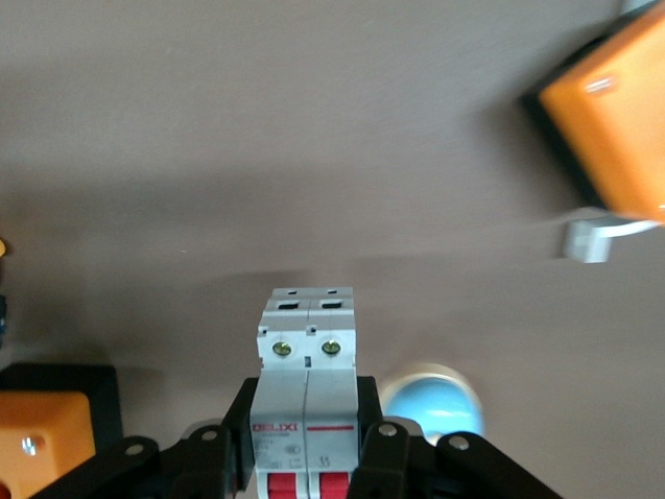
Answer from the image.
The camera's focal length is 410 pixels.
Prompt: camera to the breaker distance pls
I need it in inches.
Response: about 5.8 inches

